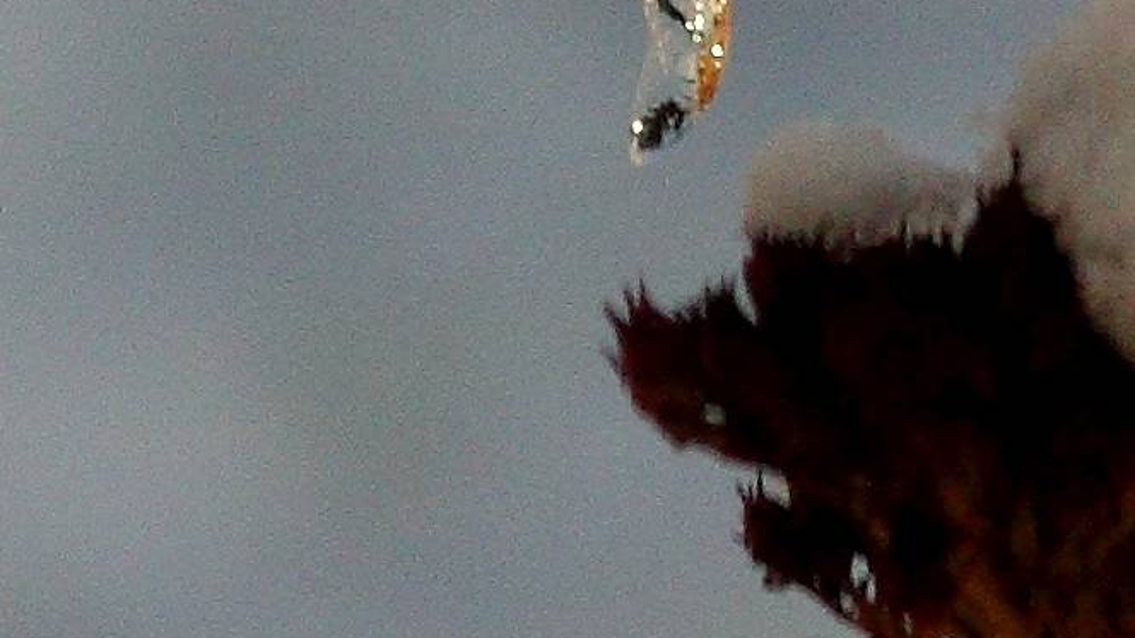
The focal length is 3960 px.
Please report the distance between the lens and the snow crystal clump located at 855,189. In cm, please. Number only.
19.9
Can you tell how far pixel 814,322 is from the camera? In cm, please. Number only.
19.4
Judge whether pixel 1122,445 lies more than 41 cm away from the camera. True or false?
False
